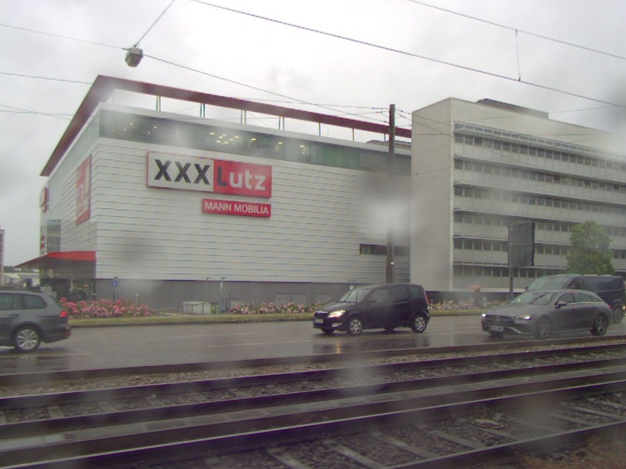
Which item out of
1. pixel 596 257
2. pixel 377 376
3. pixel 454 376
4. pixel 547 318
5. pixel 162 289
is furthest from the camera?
pixel 162 289

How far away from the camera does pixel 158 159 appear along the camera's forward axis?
72739 millimetres

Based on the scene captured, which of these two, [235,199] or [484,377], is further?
[235,199]

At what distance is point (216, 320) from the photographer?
2503 cm

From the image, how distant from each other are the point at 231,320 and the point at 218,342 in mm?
11224

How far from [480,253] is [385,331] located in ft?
211

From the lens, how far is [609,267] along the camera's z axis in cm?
4867

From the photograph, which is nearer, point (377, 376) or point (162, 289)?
point (377, 376)

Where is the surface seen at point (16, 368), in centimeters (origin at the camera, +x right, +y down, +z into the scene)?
(-683, 297, 1231)

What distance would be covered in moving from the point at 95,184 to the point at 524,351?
213 feet

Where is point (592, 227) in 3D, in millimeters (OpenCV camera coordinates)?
(22725, -444, 48410)

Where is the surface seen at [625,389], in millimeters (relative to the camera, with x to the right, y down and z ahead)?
(4868, 2341, 9155)

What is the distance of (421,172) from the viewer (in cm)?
8083

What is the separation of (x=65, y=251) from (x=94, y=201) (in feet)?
22.6

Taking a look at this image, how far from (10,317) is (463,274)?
70475 mm

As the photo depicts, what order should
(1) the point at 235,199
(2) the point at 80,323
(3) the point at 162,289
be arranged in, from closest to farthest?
(2) the point at 80,323 < (3) the point at 162,289 < (1) the point at 235,199

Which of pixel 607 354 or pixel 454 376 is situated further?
pixel 607 354

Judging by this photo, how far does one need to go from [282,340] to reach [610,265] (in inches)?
1652

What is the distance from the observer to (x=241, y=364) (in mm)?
10371

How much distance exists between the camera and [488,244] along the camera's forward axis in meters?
80.1

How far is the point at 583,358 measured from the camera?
1148 centimetres

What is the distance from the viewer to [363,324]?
17.7 m

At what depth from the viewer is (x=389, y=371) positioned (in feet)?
34.3
